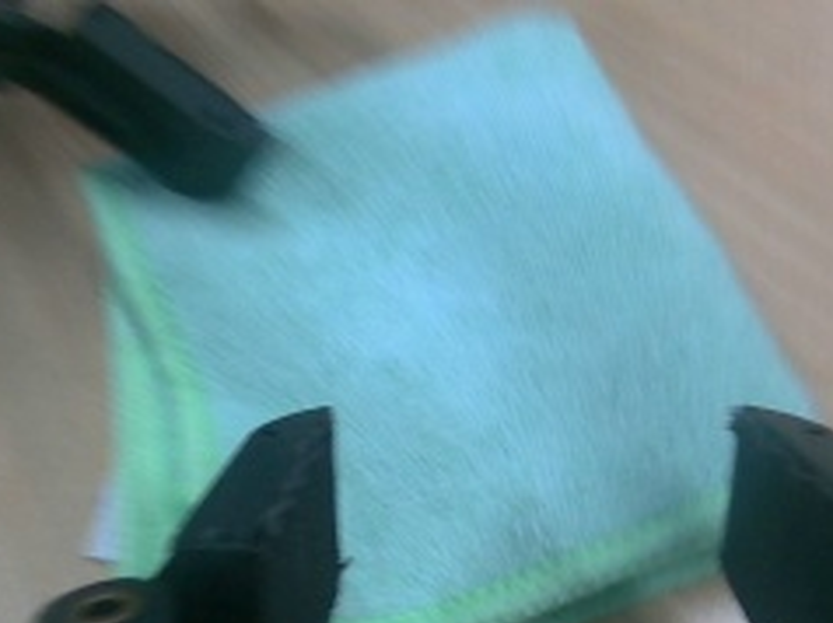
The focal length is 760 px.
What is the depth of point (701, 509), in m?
0.143
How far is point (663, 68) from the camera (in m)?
0.200
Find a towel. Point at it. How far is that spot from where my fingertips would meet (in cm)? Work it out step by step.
Where the fingertips would meet: pixel (527, 463), depth ≈ 11.2 cm
Towel: pixel (456, 278), depth ≈ 17.5 cm
Forward = object depth − fingertip depth = 17.5 − 11.2 = 6.3 cm
Right of the fingertips ≈ -1.1 cm
Down from the fingertips ≈ -3.9 cm
Total distance = √(forward² + right² + down²) = √(6.3² + (-1.1)² + (-3.9)²) = 7.5 cm
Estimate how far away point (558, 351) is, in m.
0.163
